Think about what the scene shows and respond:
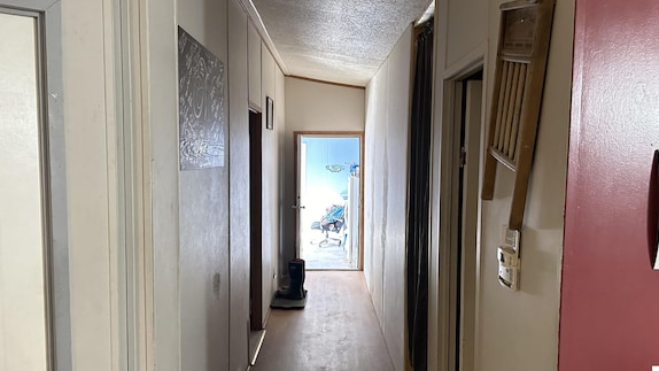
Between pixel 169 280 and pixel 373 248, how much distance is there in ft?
13.9

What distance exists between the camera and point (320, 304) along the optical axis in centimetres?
527

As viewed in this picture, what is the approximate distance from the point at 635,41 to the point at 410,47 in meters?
2.22

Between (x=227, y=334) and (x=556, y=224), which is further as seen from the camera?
(x=227, y=334)

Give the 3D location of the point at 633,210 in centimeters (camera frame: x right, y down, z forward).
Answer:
(70, 6, 114)

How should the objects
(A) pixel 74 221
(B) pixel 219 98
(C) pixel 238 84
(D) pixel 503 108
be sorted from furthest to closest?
1. (C) pixel 238 84
2. (B) pixel 219 98
3. (D) pixel 503 108
4. (A) pixel 74 221

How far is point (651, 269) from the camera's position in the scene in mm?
1138

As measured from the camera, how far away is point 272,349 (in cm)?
402

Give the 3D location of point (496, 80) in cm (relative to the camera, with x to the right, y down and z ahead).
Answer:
(51, -32, 151)

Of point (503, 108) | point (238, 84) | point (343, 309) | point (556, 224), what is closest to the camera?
point (556, 224)

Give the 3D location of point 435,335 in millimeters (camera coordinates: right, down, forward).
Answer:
(558, 791, 2568)

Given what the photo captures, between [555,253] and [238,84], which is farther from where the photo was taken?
[238,84]

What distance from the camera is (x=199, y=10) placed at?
2.08 metres

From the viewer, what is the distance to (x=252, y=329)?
14.5 ft

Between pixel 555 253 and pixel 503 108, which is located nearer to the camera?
pixel 555 253

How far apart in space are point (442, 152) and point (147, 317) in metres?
1.75

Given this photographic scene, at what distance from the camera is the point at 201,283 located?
7.14ft

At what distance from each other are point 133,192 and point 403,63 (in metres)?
2.82

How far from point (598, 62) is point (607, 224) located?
367 mm

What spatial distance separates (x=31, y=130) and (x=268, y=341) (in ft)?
11.7

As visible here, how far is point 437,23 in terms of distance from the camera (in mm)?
2598

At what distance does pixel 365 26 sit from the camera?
3486mm

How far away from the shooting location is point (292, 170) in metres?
6.64
